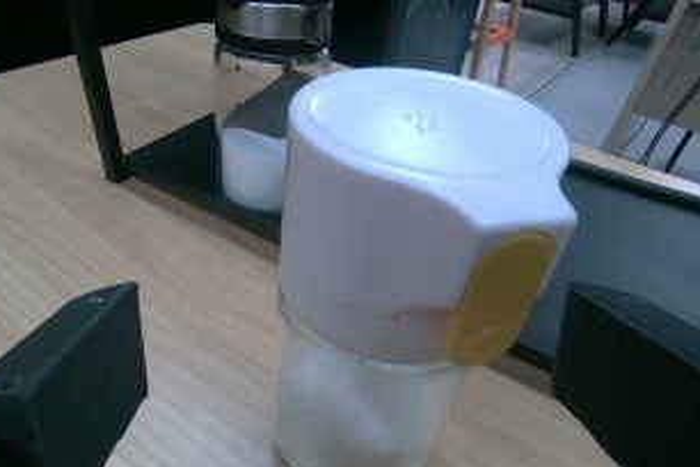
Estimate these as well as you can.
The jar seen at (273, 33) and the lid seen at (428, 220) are 166mm apart.
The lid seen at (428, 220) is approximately 56mm in width.
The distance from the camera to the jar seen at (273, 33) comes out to 216mm.
